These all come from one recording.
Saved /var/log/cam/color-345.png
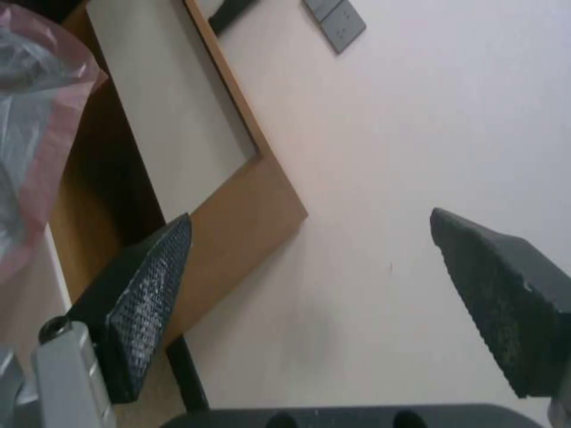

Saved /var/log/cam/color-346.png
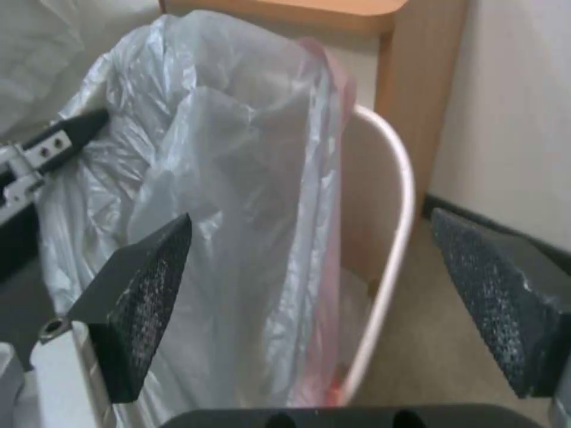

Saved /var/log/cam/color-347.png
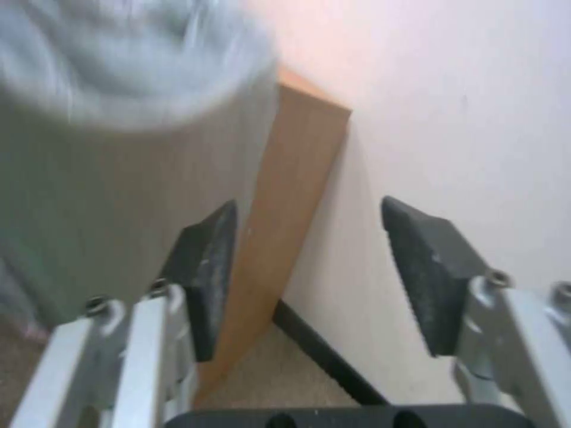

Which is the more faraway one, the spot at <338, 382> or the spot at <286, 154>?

The spot at <338, 382>.

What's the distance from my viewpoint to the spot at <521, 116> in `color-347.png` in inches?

19.2 inches.

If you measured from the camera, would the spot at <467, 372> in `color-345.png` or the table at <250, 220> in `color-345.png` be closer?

The table at <250, 220> in `color-345.png`.

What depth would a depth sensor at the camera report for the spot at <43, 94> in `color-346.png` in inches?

15.3 inches.

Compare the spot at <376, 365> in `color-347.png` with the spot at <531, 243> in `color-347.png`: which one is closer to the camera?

The spot at <531, 243> in `color-347.png`.

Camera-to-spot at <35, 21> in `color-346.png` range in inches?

13.8 inches.

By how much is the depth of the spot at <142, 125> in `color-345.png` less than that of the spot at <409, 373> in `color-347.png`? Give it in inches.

7.7 inches.

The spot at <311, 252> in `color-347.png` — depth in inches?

27.3 inches.

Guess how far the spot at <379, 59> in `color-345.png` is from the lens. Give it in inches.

28.1 inches.

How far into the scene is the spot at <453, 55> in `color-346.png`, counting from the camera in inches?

19.8 inches.

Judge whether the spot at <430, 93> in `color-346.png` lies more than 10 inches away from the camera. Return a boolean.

True

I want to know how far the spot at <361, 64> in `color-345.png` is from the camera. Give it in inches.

28.4 inches.

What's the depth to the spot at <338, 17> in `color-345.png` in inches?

29.5 inches.

